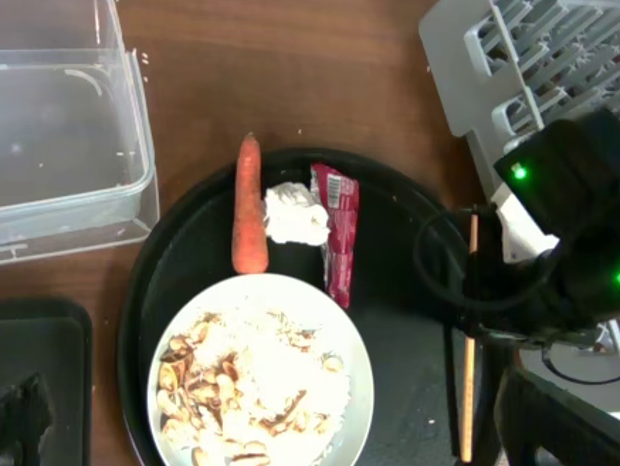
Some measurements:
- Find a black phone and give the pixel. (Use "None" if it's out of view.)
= None
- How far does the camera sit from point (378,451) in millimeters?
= 404
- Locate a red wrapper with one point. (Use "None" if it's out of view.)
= (335,235)
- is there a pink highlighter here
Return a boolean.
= False
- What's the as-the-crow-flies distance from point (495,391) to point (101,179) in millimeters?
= 420
